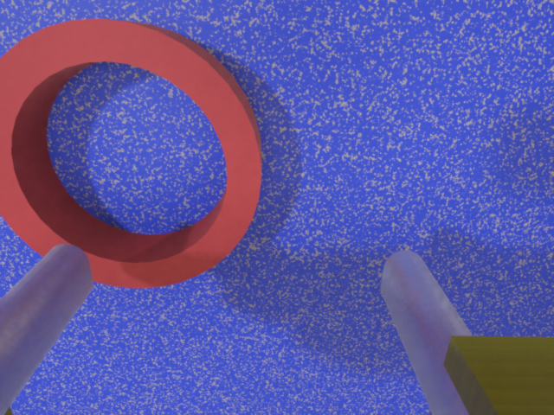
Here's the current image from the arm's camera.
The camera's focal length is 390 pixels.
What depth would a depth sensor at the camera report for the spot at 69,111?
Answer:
Looking through the camera, the spot at 69,111 is about 0.154 metres away.
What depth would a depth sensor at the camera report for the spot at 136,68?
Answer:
Looking through the camera, the spot at 136,68 is about 0.148 metres away.
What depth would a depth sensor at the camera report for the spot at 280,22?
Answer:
Looking through the camera, the spot at 280,22 is about 0.143 metres away.
